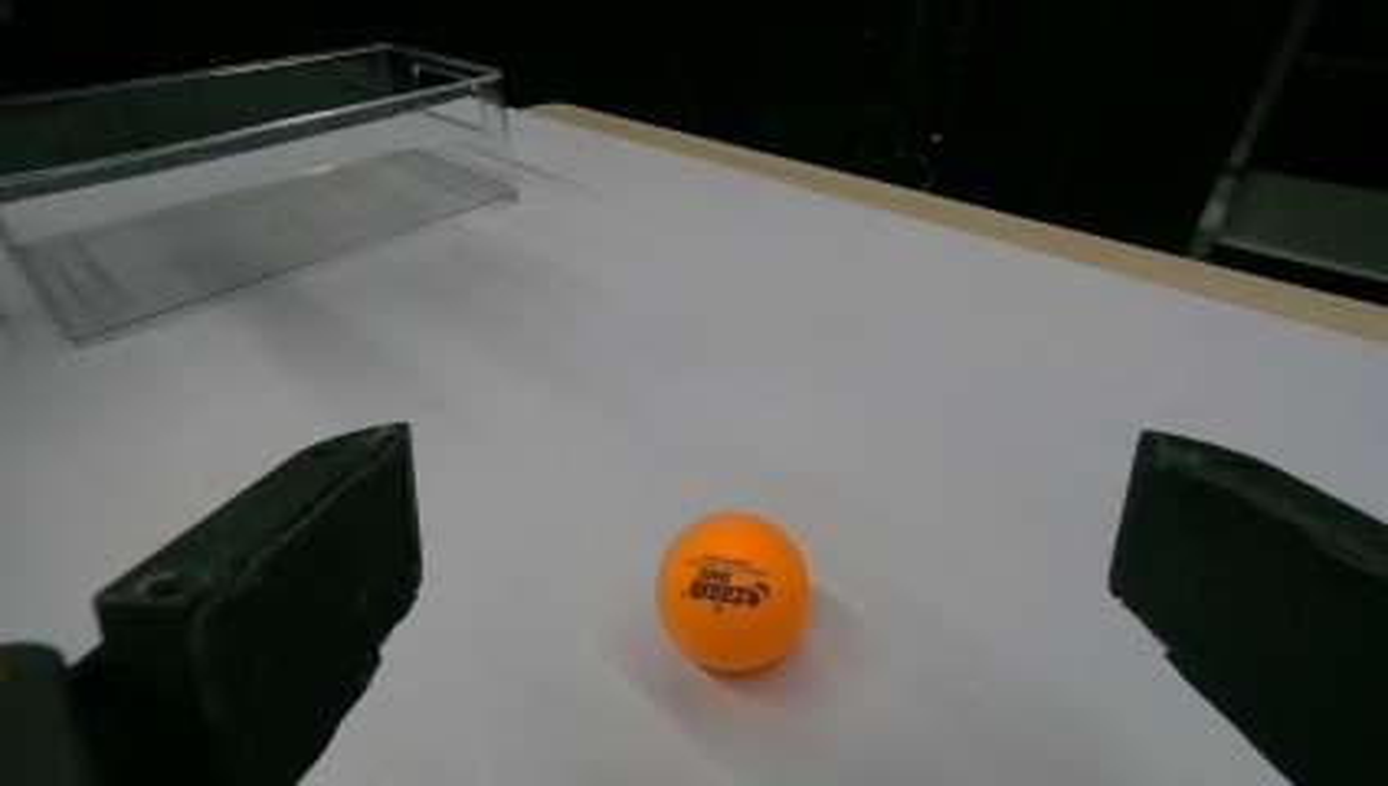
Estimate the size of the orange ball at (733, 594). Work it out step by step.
Physical size ≈ 3.8 cm
Edge pixels: (733, 512), (733, 669)
Size in pixels = 669 - 512 = 157 px
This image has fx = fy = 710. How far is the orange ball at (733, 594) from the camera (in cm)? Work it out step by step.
Distance = focal length · physical size / size in pixels = 710 · 3.8 / 157 = 17.2 cm
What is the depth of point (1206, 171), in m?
1.360
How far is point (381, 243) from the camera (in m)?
0.417
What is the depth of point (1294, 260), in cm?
144.5
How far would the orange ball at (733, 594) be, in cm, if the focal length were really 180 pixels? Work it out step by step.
Distance = focal length · physical size / size in pixels = 180 · 3.8 / 157 = 4.4 cm
